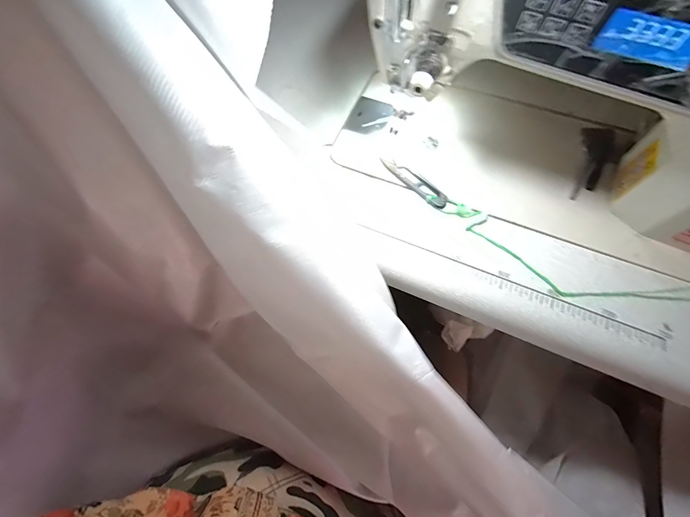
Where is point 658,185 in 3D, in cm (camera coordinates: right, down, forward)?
(28.9, -6.7, 29.8)

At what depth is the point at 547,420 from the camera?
58.4 cm

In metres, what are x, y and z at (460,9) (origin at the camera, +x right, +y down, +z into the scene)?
(0.086, -0.185, 0.240)

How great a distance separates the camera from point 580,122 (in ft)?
1.284

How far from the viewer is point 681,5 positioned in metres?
0.184

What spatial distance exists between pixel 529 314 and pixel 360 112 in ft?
1.029

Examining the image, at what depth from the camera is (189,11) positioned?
218 mm

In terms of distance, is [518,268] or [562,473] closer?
[518,268]

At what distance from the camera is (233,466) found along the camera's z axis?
0.325 metres

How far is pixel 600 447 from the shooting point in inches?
20.03

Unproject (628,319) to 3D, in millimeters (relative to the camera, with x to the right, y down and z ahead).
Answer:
(270, 58, 308)

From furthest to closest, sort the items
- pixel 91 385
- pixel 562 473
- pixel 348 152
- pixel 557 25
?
pixel 91 385 > pixel 562 473 > pixel 348 152 > pixel 557 25

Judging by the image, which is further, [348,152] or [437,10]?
[348,152]

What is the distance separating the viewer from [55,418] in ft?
1.992

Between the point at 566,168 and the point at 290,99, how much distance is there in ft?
1.164

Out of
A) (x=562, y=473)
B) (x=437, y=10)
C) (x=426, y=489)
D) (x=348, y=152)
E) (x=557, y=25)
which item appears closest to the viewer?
(x=557, y=25)

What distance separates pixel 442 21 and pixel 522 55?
0.067m

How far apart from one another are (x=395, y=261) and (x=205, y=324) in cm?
23.1

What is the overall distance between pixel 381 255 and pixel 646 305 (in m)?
0.257

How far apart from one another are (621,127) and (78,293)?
656 mm

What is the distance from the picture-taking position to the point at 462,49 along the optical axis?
265 millimetres

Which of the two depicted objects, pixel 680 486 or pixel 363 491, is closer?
pixel 363 491

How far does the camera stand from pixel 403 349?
0.220 meters
